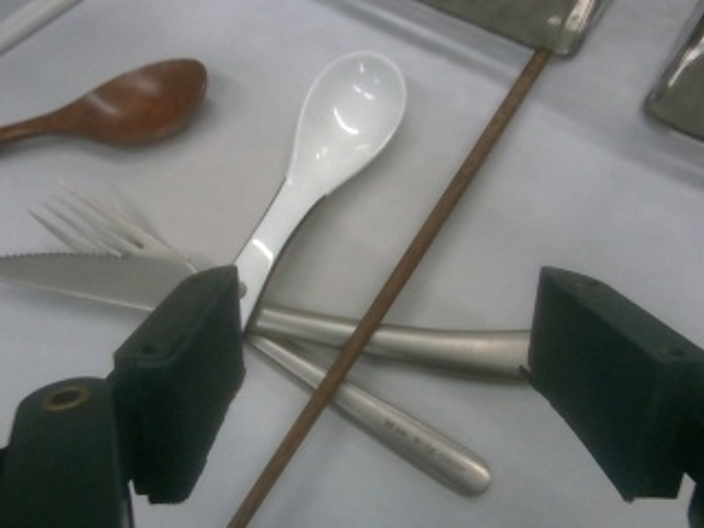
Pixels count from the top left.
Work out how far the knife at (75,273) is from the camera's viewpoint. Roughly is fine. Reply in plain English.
I'd say 0.18 m.

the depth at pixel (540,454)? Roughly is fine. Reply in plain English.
0.16 m from the camera.

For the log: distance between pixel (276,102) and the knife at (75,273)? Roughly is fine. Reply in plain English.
My estimate is 0.11 m.

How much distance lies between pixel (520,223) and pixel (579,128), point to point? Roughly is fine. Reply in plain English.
My estimate is 0.05 m.

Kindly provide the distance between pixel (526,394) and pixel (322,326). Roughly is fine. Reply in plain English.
They're about 0.08 m apart.

